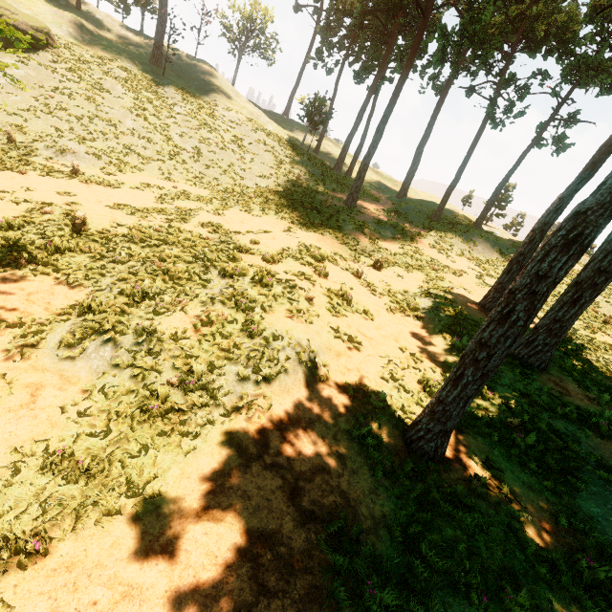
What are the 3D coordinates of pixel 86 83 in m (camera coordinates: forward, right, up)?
(23.14, -16.60, 16.81)

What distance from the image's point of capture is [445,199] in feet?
97.0

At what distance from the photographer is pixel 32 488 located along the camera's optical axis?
425 centimetres

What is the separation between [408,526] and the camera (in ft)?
15.9

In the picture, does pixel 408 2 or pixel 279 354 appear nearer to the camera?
pixel 279 354

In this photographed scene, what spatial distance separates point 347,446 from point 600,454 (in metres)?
5.88

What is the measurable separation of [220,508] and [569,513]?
21.3 ft

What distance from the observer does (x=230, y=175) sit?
2520 cm

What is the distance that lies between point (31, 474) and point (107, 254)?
26.5 ft

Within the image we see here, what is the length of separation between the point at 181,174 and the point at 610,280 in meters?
24.4

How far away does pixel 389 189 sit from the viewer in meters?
42.5

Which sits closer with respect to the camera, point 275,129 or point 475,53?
point 475,53

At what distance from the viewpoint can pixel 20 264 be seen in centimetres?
912

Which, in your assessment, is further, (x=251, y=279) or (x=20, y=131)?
(x=20, y=131)

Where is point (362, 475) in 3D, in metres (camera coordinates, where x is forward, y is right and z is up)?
(5.55, 1.03, -3.08)

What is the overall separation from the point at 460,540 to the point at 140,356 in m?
6.91

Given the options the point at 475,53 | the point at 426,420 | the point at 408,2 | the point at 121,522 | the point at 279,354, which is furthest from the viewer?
the point at 408,2

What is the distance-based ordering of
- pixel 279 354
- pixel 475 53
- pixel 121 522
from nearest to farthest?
1. pixel 121 522
2. pixel 279 354
3. pixel 475 53

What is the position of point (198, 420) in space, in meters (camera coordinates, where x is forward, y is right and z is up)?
(5.69, -2.00, -2.12)

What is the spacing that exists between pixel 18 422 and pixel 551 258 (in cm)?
906

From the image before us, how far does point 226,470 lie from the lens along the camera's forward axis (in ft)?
16.3

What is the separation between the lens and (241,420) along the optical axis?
5.84 m

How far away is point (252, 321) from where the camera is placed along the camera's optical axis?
7.97m
